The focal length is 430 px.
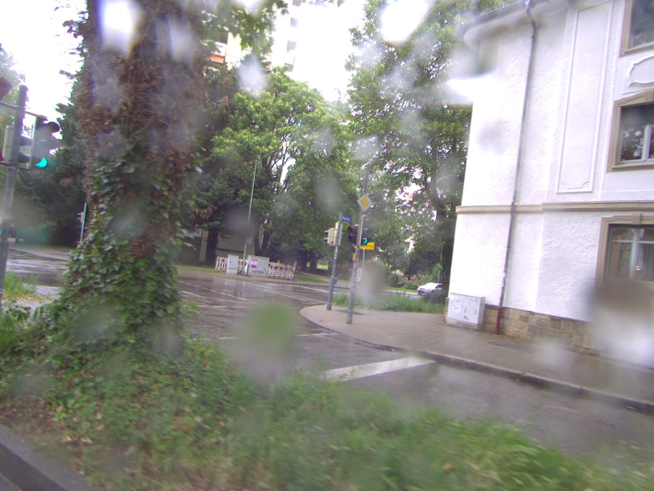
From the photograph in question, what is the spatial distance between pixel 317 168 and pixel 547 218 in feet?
81.3

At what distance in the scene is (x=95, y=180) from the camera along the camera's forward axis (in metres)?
31.8

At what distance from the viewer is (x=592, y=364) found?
958 centimetres

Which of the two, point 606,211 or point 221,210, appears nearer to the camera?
point 606,211

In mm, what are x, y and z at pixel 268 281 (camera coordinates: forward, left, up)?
(31606, 4278, -2544)

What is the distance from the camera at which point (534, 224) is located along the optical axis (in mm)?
12639

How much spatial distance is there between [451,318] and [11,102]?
12.2 m

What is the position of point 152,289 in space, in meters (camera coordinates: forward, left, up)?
(4.01, 1.61, -0.39)

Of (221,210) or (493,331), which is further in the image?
(221,210)

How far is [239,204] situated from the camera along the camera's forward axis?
33.5m

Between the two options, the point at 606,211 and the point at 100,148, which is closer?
the point at 606,211

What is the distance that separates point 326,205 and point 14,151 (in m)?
28.4

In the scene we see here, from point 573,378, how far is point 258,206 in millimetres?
28995

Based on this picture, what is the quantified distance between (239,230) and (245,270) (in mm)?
4365

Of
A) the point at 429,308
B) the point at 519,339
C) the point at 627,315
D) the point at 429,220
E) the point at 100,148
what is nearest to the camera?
the point at 627,315

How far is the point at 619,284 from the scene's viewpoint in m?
10.7

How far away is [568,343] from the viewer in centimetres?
1118

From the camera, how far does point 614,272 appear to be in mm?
11159

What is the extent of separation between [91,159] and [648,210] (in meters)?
33.3

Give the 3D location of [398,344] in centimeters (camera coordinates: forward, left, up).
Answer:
(1002, -171, -226)

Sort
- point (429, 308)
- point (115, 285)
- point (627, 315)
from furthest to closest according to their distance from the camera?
1. point (429, 308)
2. point (627, 315)
3. point (115, 285)

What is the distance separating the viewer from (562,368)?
8.82 meters

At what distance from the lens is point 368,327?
40.1 ft
